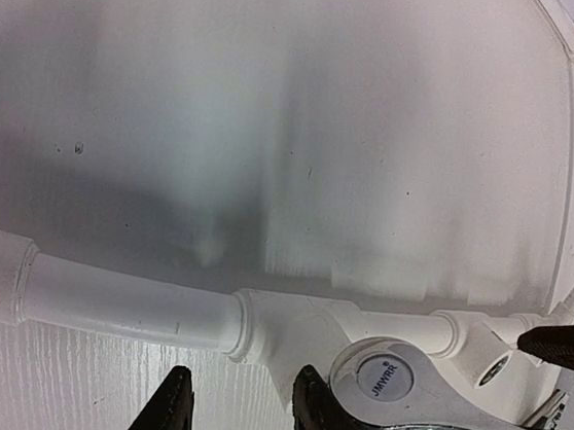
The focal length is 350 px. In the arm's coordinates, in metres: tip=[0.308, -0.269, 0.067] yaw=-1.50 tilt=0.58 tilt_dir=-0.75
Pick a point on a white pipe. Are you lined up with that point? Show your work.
White pipe: pixel (69, 294)
Going straight down, the gripper lands at: (204, 330)
Error right in the image: about -0.050 m
Error up in the image: about 0.019 m
Image right, in the arm's axes = (cos(yaw), sin(yaw)) = (cos(-1.50), sin(-1.50)) = (0.071, -0.997)
Image up, in the arm's axes = (-sin(yaw), cos(yaw)) = (0.997, 0.071)
Move = error right * image right + error up * image up = -0.050 * (0.071, -0.997) + 0.019 * (0.997, 0.071) = (0.015, 0.051) m
New position = tip + move = (0.308, -0.269) + (0.015, 0.051) = (0.323, -0.218) m
Distance to move = sqrt(0.015^2 + 0.051^2) = 0.053 m
Lined up (within 0.02 m)? 0.053 >= 0.02, so no
